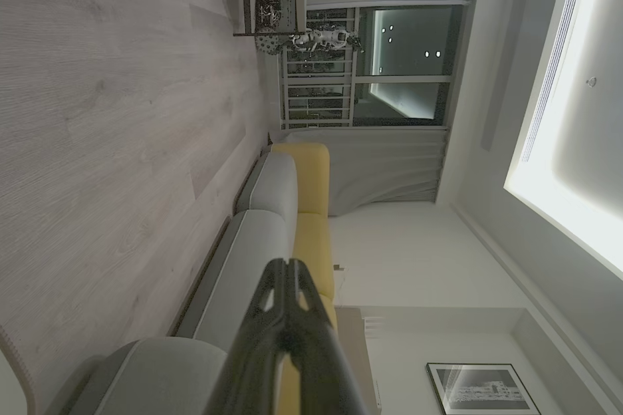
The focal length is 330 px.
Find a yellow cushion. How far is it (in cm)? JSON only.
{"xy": [310, 153], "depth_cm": 304.0}
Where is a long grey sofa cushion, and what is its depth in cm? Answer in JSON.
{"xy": [268, 193], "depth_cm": 210.4}
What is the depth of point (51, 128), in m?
0.616
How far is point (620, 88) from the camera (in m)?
2.285
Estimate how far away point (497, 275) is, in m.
2.916
